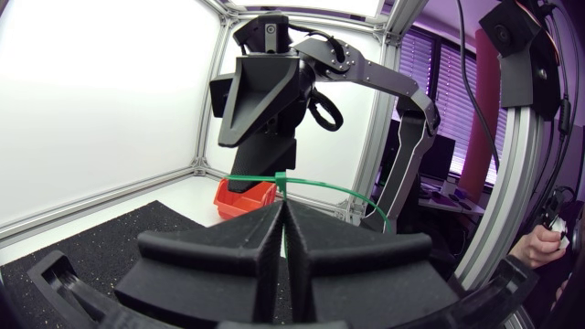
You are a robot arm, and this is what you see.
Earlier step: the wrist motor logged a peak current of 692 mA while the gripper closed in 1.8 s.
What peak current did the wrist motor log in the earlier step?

The wrist motor logged a peak current of 692 mA.

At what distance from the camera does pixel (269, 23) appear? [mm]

137 mm.

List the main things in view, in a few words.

Robot arm, gripper, cable tie, plastic bin, mat, metal frame, hand

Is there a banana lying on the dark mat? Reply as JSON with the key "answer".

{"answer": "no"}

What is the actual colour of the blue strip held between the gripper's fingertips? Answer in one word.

Green

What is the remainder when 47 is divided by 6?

The remainder is 5

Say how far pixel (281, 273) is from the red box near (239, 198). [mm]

409 mm.

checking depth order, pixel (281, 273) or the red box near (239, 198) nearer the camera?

Pixel (281, 273).

